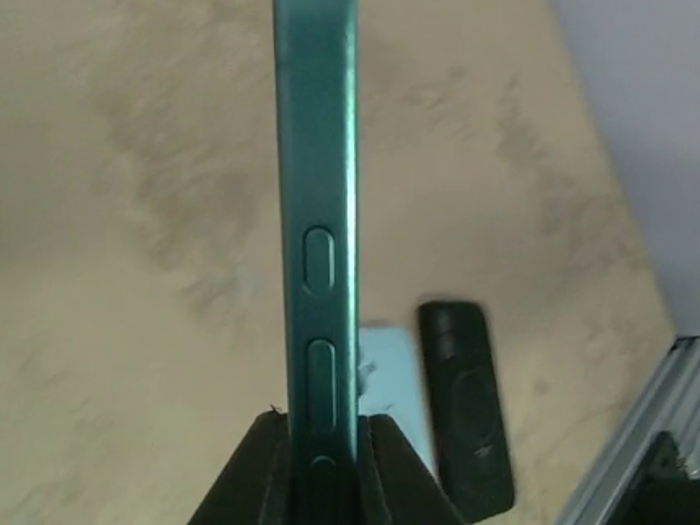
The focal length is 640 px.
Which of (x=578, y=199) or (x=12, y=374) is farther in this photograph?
(x=578, y=199)

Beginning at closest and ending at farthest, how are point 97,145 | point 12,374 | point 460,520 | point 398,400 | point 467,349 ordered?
point 460,520, point 12,374, point 97,145, point 398,400, point 467,349

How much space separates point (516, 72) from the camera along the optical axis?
664 millimetres

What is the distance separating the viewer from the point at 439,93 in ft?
1.801

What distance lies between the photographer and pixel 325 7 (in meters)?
0.061

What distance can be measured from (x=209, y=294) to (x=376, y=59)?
0.834ft

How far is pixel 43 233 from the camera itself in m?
0.285

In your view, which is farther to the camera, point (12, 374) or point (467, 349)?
point (467, 349)

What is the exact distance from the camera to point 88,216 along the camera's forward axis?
303 mm

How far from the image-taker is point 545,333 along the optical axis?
582 millimetres

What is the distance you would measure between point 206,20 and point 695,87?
24.67 inches

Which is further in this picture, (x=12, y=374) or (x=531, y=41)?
(x=531, y=41)

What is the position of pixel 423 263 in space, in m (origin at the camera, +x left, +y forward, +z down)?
(-0.054, 0.480, 0.000)

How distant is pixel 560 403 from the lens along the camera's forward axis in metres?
0.573

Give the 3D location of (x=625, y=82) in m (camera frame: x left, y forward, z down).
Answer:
(-0.344, 0.800, -0.226)

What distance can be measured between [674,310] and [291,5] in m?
0.918

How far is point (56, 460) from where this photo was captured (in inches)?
10.63

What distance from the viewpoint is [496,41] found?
65.0cm

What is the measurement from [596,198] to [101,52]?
57.8cm

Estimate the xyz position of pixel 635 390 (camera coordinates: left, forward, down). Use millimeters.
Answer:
(-296, 685, 132)

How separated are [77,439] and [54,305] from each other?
60 mm

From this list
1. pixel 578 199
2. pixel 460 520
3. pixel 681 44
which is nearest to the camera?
pixel 460 520

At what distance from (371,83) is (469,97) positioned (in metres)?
0.137
